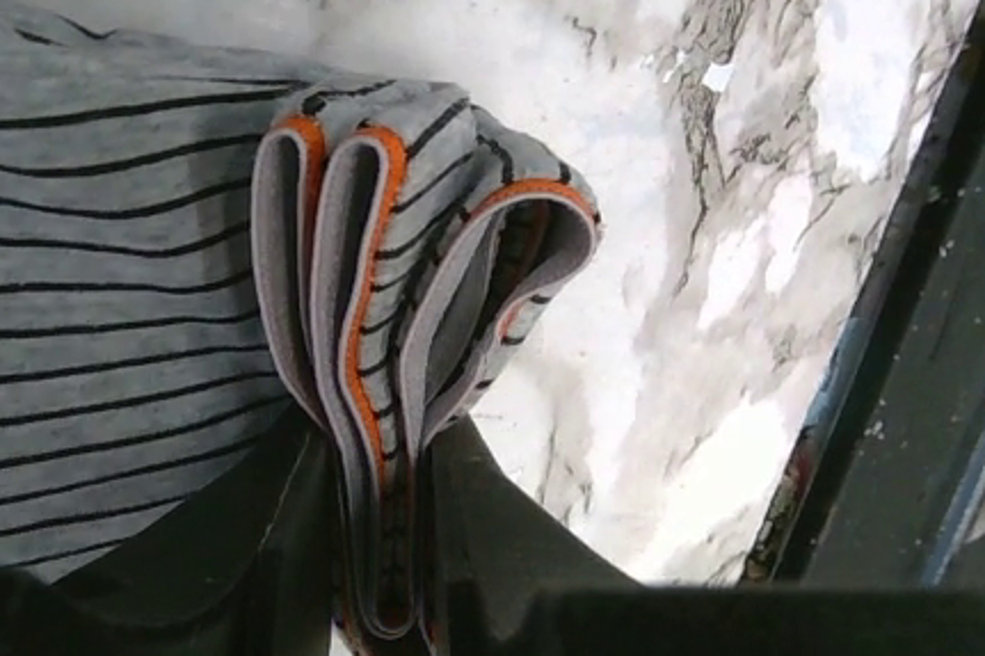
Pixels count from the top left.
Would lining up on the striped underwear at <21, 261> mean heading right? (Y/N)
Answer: N
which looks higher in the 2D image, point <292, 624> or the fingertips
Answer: The fingertips are higher in the 2D image.
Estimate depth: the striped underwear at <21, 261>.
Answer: In camera coordinates, the striped underwear at <21, 261> has a depth of 12.0 cm.
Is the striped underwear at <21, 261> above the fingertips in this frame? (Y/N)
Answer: Y.
